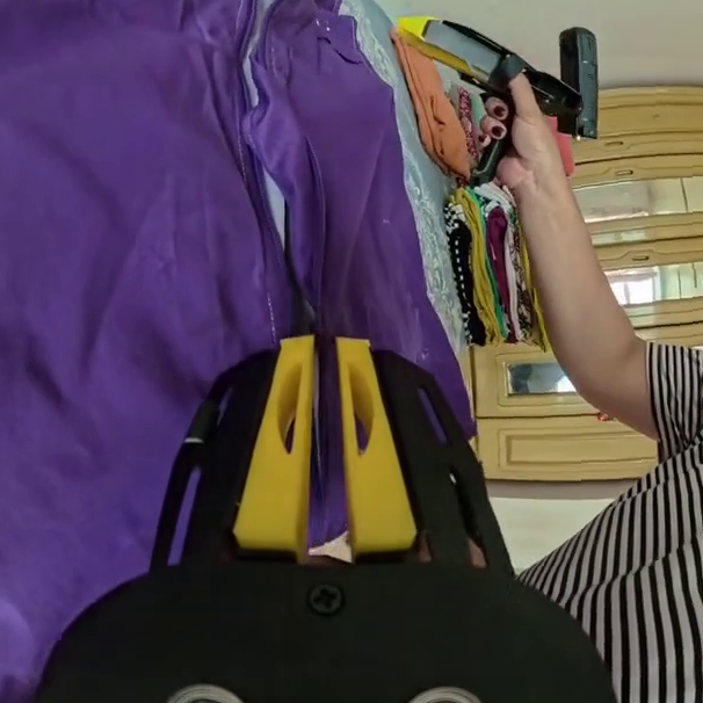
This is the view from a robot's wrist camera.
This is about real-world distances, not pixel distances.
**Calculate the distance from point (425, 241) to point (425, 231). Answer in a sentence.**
The segment joining point (425, 241) and point (425, 231) has a length of 1.4in.

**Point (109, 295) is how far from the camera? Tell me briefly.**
Judging by eye, point (109, 295) is 5.2in from the camera.

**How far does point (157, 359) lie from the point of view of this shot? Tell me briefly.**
The range from the camera to point (157, 359) is 6.0in.

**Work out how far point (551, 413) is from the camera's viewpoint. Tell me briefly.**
Point (551, 413) lies at roughly 72.0in from the camera.

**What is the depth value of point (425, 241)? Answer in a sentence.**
From where the picture was taken, point (425, 241) is about 27.1in away.

